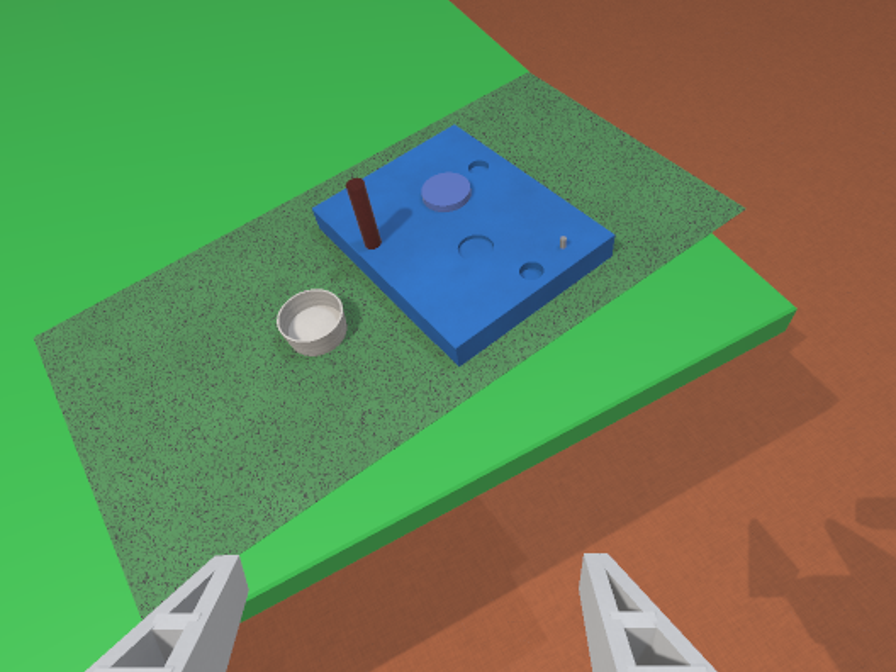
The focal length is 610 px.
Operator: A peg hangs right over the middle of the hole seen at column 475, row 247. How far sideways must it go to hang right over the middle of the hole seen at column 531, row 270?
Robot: 47 mm
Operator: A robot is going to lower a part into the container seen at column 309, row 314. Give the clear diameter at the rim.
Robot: 45 mm
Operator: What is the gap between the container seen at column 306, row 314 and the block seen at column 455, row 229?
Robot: 34 mm
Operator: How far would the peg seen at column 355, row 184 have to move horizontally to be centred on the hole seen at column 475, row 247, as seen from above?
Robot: 79 mm
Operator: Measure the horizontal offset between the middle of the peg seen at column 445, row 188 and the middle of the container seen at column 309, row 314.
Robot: 147 mm
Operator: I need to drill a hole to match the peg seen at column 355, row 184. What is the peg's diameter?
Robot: 13 mm
